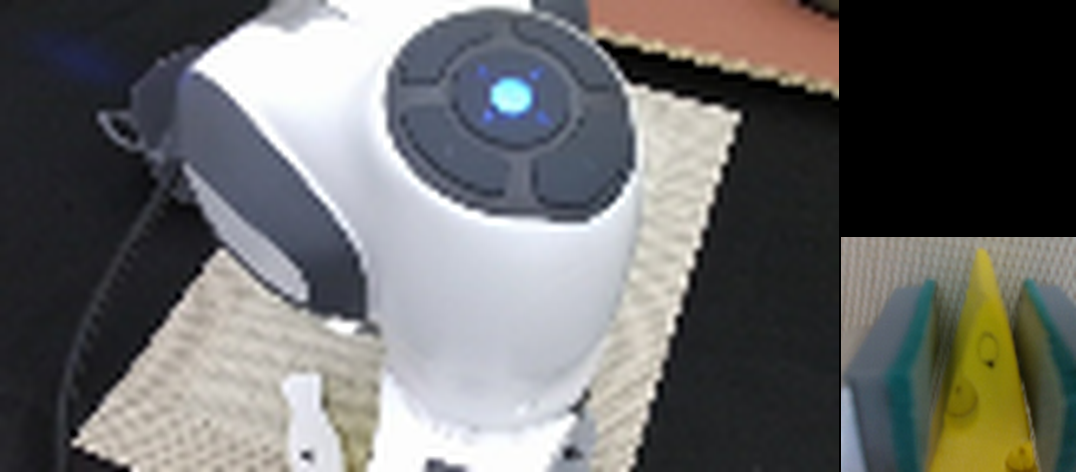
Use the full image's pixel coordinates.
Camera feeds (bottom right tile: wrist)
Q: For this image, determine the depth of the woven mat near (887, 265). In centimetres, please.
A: approx. 8.4 cm
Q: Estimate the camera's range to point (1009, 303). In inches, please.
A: approx. 3.6 in
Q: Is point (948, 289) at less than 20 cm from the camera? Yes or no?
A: yes
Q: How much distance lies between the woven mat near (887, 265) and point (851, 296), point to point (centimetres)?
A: approx. 1.7 cm
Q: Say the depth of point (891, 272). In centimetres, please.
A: approx. 8.5 cm
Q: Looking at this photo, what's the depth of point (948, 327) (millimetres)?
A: approx. 93 mm
